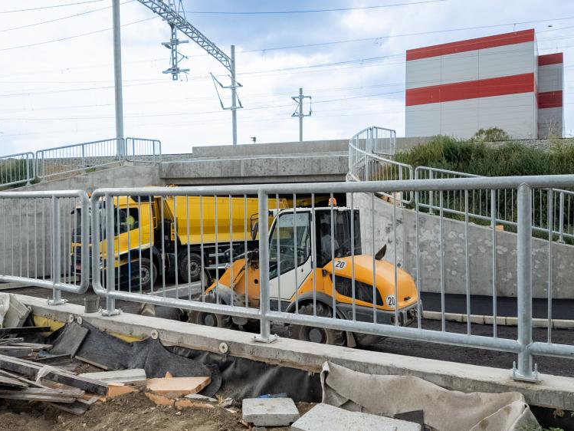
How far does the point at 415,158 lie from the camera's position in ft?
44.7

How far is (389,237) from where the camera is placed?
391 inches

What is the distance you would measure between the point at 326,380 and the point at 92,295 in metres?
2.86

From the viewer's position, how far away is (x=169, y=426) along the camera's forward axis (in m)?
3.41

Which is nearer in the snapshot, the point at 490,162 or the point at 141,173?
the point at 490,162

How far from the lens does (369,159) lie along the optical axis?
12.0m

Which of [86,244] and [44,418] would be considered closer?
[44,418]

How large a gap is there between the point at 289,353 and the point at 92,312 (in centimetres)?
246

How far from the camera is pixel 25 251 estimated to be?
6.16 meters

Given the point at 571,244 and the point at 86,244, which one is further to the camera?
the point at 571,244

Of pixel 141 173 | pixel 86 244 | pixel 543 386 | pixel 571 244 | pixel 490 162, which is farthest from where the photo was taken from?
pixel 141 173

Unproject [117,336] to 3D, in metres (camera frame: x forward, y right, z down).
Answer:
(4.86, -1.58, 1.13)

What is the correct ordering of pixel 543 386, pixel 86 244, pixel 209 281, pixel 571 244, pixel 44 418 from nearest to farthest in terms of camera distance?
pixel 543 386 < pixel 44 418 < pixel 86 244 < pixel 209 281 < pixel 571 244

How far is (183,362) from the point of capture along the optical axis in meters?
4.27

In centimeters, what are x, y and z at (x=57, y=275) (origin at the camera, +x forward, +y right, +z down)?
(550, -242, 64)

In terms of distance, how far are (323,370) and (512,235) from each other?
6.62 metres

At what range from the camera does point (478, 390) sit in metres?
3.00

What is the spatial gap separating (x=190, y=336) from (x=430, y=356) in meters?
2.65

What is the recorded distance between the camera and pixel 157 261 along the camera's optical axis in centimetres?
1168

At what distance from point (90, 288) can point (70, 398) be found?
1627mm

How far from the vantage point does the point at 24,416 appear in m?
3.76

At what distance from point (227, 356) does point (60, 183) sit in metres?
14.6

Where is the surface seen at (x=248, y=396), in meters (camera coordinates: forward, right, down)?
(3.87, -0.29, 1.37)
